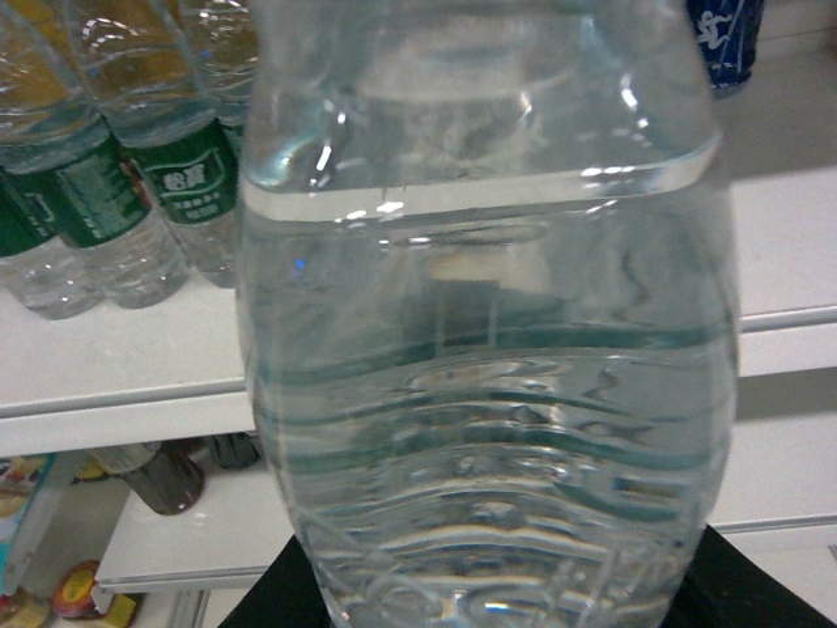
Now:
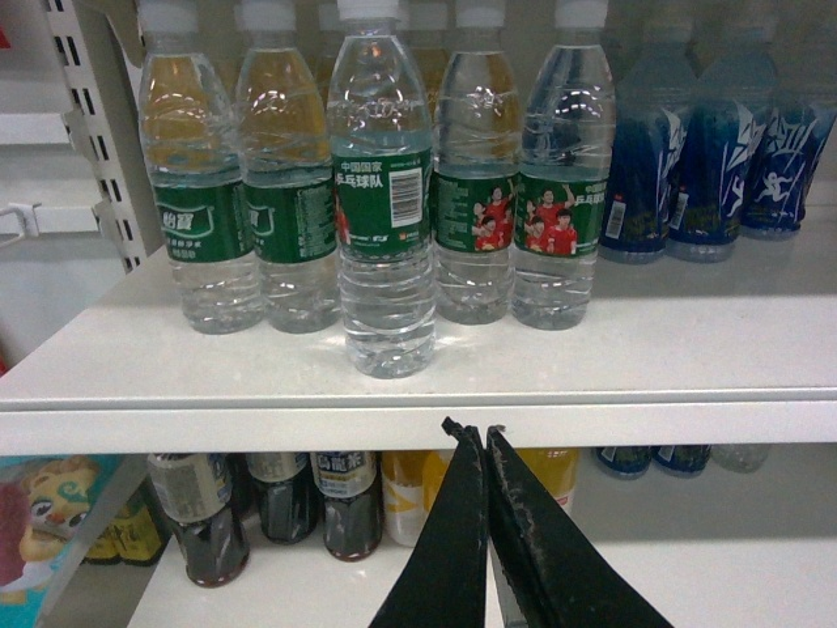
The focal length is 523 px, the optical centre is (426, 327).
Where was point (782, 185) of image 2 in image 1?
[720, 26]
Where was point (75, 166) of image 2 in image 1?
out of view
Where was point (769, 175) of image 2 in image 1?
[703, 16]
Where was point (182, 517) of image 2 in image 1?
[116, 469]
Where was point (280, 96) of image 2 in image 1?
out of view
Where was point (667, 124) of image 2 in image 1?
out of view
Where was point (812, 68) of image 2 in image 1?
out of view
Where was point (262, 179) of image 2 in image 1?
[13, 165]
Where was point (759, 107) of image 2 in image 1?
out of view
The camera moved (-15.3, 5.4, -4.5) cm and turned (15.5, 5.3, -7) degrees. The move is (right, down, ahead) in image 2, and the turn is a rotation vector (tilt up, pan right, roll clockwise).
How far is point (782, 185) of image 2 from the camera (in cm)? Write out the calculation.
Match in image 1: (720, 26)
Lens distortion: small
With the camera's turn undone = (720, 26) rotated by (-15.5, -5.3, 7) degrees = (656, 230)
Disparity in x = 656 - 782 = -126 px
Pixels from centre = 656 - 426 = 230 px
Depth = (focal length * move right - pixels from centre * move ahead) / disparity = (523 * (-15.3) - 230 * (-4.5)) / (-126) = (-8001.9 - (-1035)) / (-126) = -6966.9 / (-126) = 55.3 cm
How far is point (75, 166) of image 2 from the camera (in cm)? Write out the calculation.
Match in image 1: out of view, so can't triangulate
Depth by eye ~ 59.5 cm
